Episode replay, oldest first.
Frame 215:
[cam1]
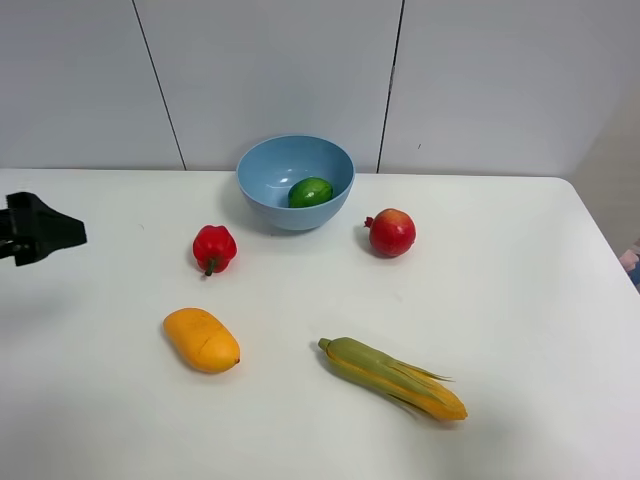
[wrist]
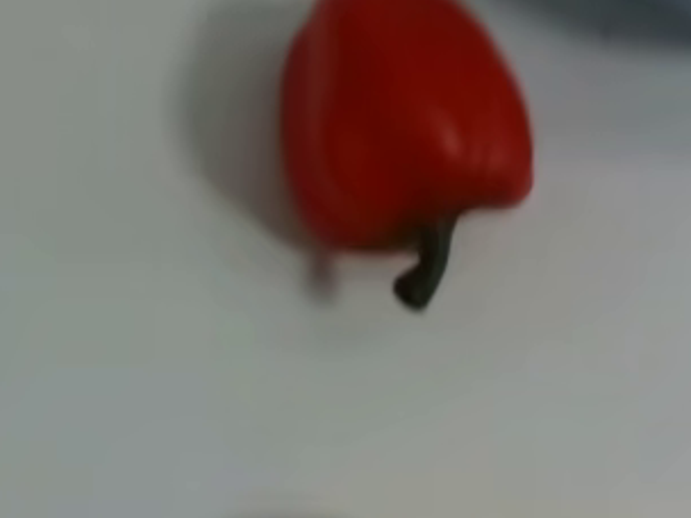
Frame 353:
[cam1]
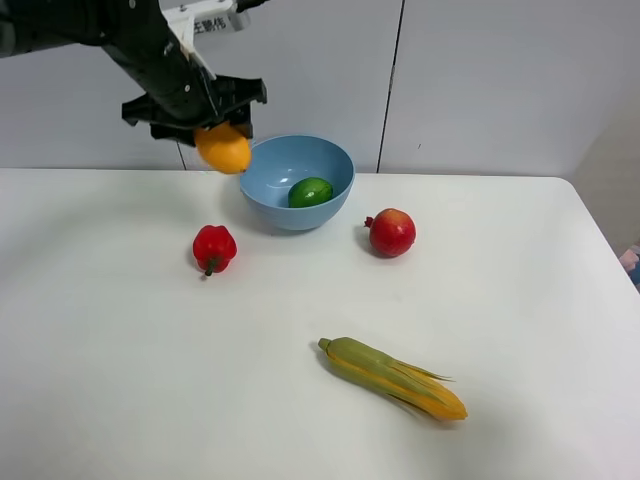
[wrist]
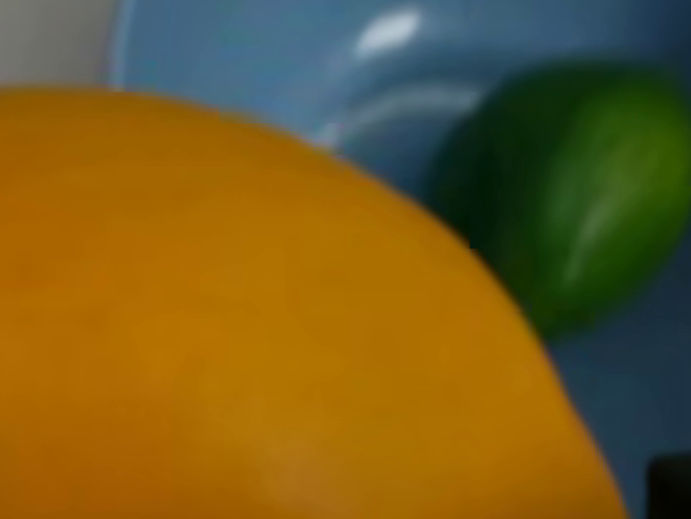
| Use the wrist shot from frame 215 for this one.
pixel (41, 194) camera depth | 37.3 cm |
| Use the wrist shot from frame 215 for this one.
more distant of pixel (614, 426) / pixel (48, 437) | pixel (614, 426) |
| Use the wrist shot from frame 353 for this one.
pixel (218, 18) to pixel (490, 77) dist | 9.3 cm |
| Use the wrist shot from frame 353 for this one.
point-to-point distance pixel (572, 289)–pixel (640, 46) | 11.6 cm |
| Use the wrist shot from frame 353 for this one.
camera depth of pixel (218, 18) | 29.2 cm |
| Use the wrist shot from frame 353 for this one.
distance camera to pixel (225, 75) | 29.9 cm |
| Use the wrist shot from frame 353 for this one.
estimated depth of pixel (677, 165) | 26.4 cm |
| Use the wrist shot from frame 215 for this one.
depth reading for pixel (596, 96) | 46.2 cm |
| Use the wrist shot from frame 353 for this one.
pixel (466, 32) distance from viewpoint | 34.9 cm |
